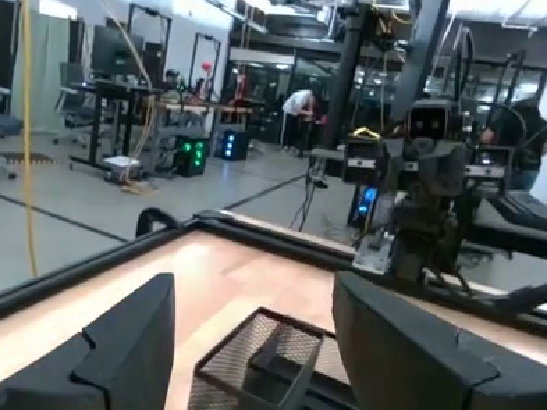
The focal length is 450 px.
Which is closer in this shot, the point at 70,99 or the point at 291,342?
the point at 291,342

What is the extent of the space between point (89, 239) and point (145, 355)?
10.311 ft

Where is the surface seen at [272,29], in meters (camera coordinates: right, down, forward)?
(-0.043, -2.455, 6.367)

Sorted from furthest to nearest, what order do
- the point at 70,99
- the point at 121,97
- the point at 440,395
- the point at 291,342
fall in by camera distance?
the point at 70,99, the point at 121,97, the point at 291,342, the point at 440,395

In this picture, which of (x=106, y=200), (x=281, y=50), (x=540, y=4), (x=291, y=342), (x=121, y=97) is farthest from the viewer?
(x=281, y=50)

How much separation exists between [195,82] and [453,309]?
229.02 inches

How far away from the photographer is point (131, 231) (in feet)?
10.773

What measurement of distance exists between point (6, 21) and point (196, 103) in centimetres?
232.6

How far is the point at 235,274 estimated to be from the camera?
0.668m

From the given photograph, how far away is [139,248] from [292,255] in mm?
270

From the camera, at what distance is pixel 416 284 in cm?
75.1

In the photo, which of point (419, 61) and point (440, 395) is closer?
point (440, 395)

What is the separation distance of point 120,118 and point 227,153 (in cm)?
173.3

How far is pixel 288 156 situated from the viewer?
6.801 m

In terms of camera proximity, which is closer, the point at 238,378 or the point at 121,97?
the point at 238,378

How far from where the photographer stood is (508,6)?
536.4 cm

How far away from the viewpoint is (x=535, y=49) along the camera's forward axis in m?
5.478

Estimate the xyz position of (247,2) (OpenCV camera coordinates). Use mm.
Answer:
(-382, -2796, 6205)

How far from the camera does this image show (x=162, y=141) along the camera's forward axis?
5.391m

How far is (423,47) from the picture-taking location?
1.259 metres

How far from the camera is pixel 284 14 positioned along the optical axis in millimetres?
6377

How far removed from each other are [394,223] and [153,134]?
4.704 m

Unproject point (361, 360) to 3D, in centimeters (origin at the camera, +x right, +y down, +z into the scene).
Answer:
(1.7, 3.1, 9.3)
